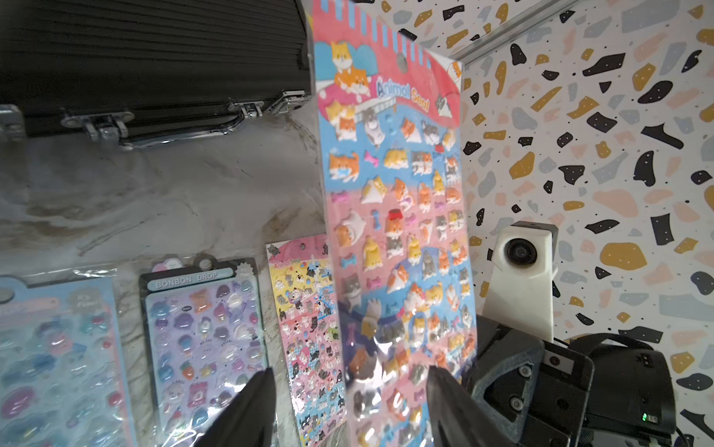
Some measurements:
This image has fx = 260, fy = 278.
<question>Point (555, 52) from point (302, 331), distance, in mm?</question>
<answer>Around 723 mm.</answer>
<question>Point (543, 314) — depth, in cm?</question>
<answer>Around 18.6 cm.</answer>
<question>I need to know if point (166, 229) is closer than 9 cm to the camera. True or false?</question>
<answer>False.</answer>
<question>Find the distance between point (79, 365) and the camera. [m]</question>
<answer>Around 0.156 m.</answer>
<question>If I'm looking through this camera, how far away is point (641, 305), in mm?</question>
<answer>Around 498 mm.</answer>
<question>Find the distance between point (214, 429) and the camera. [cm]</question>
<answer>Around 6.9 cm.</answer>
